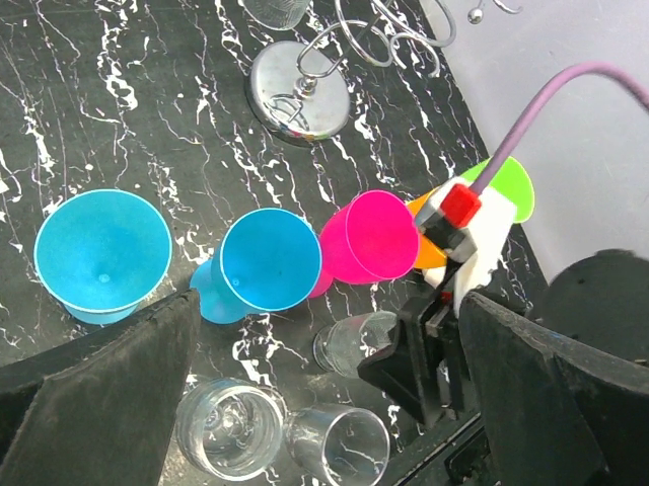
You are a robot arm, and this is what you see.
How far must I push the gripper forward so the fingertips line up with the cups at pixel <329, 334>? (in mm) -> About 154 mm, forward only.
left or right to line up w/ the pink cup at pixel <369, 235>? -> Right.
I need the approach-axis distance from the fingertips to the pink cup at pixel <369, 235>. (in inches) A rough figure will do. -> Looks like 9 in.
